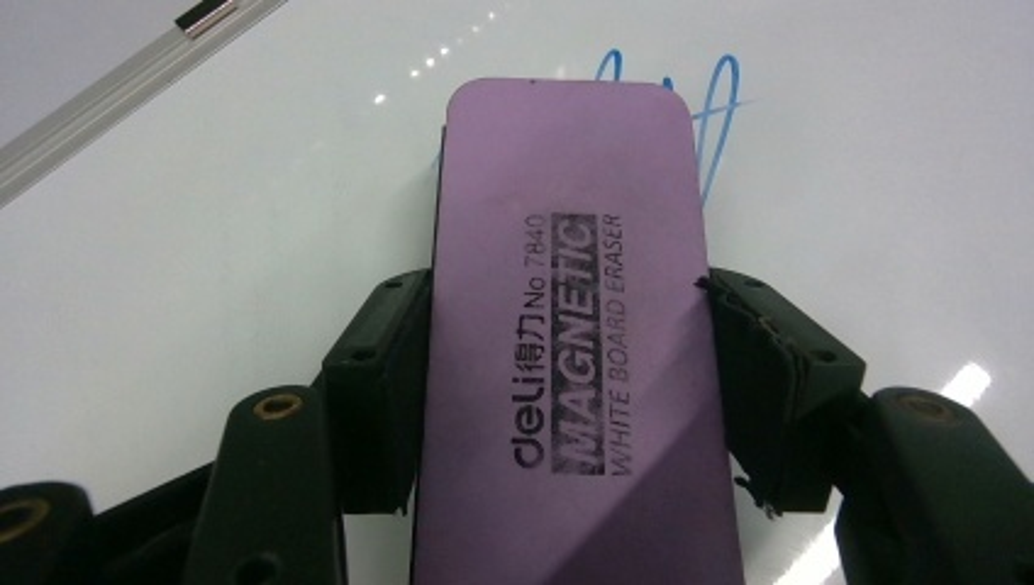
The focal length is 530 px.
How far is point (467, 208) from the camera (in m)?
0.090
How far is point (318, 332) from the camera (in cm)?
12.7
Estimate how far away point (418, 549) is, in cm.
7.2
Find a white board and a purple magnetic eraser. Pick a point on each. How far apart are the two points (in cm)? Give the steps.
White board: at (198, 249), depth ≈ 13.7 cm
Purple magnetic eraser: at (576, 493), depth ≈ 7.4 cm
Gap across the image ≈ 9.9 cm
Depth gap = 13.7 - 7.4 = 6.3 cm
Straight-line distance = √(gap across the image² + depth gap²) = √(9.9² + 6.3²) = 11.7 cm
